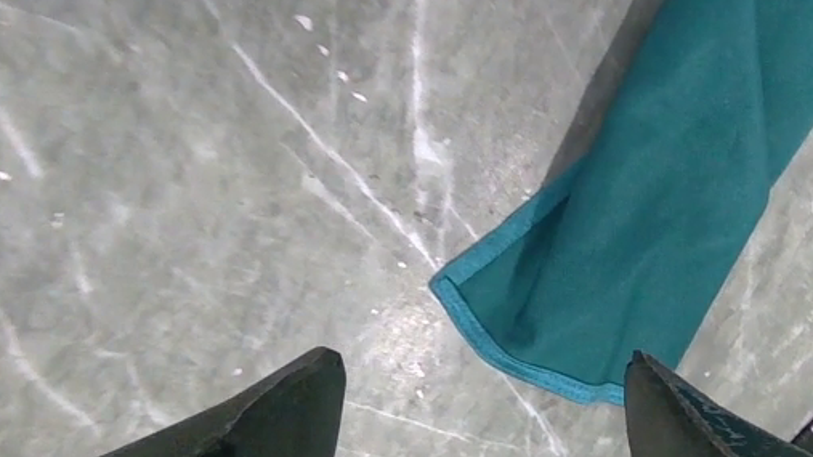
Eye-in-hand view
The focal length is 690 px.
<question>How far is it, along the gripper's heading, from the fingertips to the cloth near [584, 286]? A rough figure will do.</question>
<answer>Roughly 9 centimetres.</answer>
